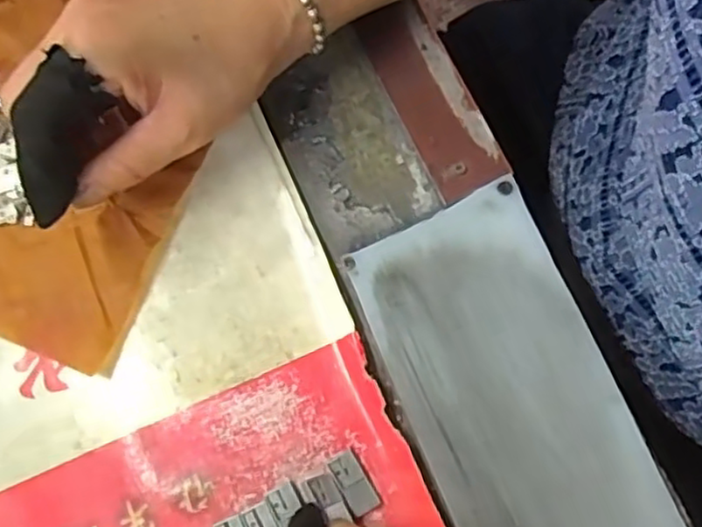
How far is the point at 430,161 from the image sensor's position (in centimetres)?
34.5

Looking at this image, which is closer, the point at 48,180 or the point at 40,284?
the point at 48,180

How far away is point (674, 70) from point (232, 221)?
206 mm

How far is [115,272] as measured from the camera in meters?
0.340

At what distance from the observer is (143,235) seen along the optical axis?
1.123 feet

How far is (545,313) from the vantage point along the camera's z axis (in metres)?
0.327

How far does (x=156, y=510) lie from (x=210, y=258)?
0.388 feet

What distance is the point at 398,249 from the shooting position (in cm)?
33.2

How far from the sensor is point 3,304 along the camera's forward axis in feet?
1.115

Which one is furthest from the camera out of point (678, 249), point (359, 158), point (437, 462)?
point (359, 158)

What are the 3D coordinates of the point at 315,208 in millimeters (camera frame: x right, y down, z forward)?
(-17, -27, 347)

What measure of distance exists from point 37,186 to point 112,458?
12.6cm

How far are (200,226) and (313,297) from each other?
0.218ft

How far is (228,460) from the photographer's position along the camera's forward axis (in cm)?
32.1

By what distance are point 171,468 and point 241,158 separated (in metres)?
0.151

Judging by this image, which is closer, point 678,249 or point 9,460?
point 678,249

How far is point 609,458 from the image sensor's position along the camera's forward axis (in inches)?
12.10

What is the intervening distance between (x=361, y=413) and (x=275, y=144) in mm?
138

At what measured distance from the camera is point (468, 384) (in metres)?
0.320

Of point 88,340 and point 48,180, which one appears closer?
point 48,180

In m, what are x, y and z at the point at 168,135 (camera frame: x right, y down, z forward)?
(-0.077, -0.054, 0.299)

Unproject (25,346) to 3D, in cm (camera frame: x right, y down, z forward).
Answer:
(-15.2, 3.9, 33.4)

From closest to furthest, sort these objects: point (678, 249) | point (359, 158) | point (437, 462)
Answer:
point (678, 249) → point (437, 462) → point (359, 158)
